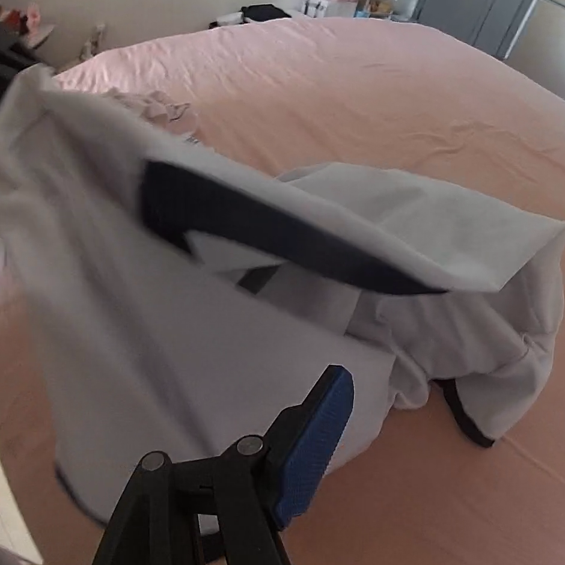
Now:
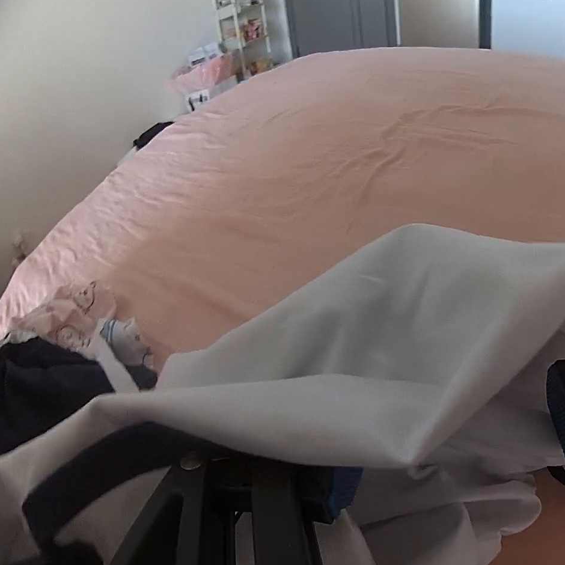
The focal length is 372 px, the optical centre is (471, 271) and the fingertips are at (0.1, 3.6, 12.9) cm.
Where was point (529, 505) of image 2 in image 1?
[422, 395]
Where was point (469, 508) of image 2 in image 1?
[397, 358]
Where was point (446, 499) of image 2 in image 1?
[387, 343]
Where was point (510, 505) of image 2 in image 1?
[414, 383]
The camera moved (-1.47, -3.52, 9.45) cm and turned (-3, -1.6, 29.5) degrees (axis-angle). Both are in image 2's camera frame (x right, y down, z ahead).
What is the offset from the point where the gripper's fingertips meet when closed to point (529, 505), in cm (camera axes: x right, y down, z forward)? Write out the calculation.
Match in image 1: (422, 395)
Lens distortion: too large to triangulate
Depth ≈ 15.4 cm
Right of the camera ≈ 2.9 cm
Down from the camera ≈ 11.4 cm
From the fingertips = (right, down, depth) - fingertips = (2.9, 11.4, 15.4) - (0.1, 3.6, 12.9) = (2.8, 7.8, 2.5) cm
Would closing now pinch that exact spot? no
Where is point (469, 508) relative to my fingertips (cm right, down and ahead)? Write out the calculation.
Match in image 1: (397, 358)
Lens distortion: too large to triangulate
Depth ≈ 14.6 cm
Right of the camera ≈ -0.1 cm
Down from the camera ≈ 10.9 cm
From the fingertips = (right, down, depth) - fingertips = (-0.1, 10.9, 14.6) - (0.1, 3.6, 12.9) = (-0.2, 7.3, 1.7) cm
Would closing now pinch that exact spot? no
